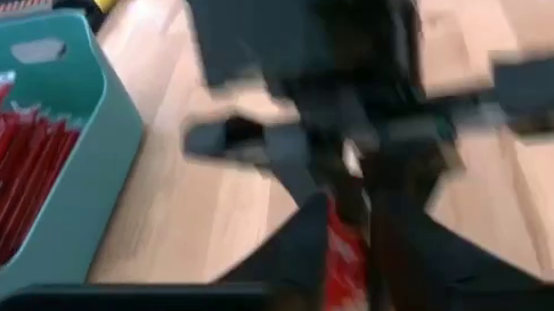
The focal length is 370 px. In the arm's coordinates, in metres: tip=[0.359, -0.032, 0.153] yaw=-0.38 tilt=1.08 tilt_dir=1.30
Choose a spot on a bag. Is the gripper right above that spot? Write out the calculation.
Bag: pixel (344, 266)
Where the gripper would land: (371, 287)
Offset right in the picture ≈ -0.009 m
Offset up in the picture ≈ 0.006 m
Picture right, in the arm's axes = (cos(yaw), sin(yaw)) = (cos(-0.38), sin(-0.38)) = (0.929, -0.371)
Picture up, in the arm's axes = (-sin(yaw), cos(yaw)) = (0.371, 0.929)
Move = offset right · picture right + offset up · picture up = -0.009 · (0.929, -0.371) + 0.006 · (0.371, 0.929) = (-0.006, 0.009) m
Goal = tip + move = (0.359, -0.032) + (-0.006, 0.009) = (0.353, -0.023) m
Distance to move = √((-0.006)² + 0.009²) = 0.011 m
Lined up (within 0.02 m)? 0.011 < 0.02, so yes
